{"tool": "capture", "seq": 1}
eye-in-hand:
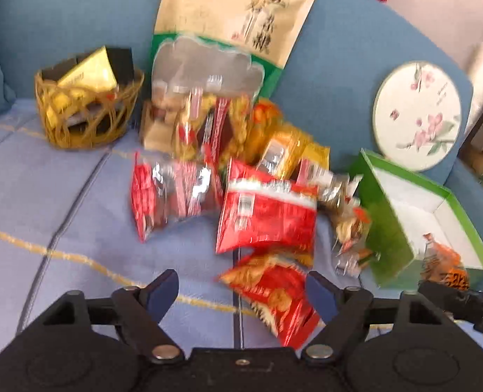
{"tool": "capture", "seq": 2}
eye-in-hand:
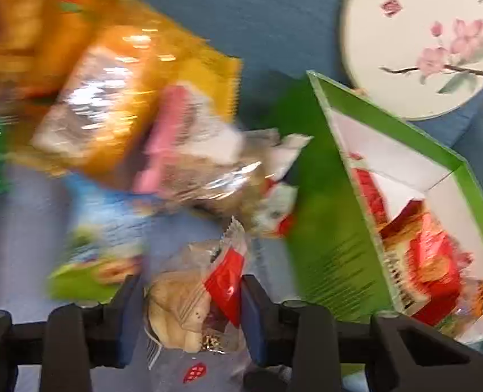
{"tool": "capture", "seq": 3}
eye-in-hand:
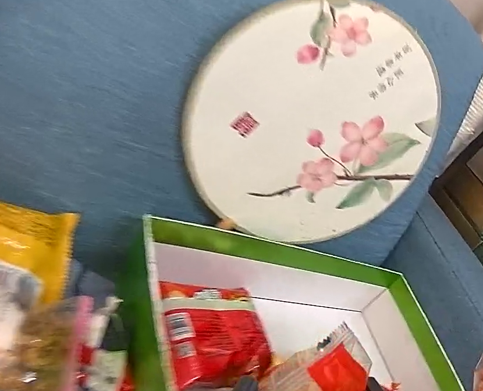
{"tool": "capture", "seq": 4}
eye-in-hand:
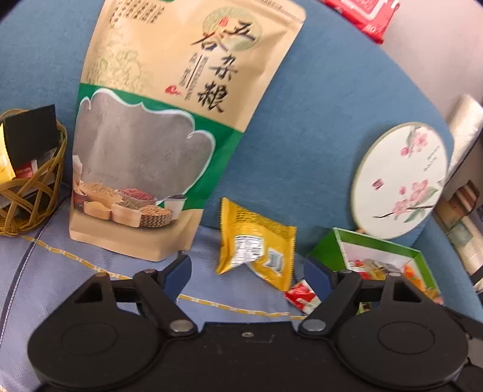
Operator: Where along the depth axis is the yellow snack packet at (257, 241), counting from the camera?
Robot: 236 mm.
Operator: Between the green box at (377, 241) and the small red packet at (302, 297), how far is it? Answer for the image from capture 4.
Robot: 175 mm.
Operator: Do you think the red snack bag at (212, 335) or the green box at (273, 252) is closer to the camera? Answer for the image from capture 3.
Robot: The red snack bag.
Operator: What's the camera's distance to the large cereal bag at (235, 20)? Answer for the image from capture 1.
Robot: 257 mm.
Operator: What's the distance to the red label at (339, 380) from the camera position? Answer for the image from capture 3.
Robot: 123 mm.
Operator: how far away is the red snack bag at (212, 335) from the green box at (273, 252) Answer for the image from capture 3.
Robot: 91 mm.
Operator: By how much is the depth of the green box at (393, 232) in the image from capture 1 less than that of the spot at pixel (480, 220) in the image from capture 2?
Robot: 153 mm.
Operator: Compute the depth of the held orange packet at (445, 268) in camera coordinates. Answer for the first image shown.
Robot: 159 mm.
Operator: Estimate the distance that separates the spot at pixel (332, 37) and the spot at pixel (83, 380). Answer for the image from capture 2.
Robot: 307 mm.
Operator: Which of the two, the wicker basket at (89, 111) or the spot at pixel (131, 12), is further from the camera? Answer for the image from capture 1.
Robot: The spot at pixel (131, 12).
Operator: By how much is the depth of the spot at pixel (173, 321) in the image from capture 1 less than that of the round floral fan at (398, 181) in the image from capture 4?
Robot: 107 mm.
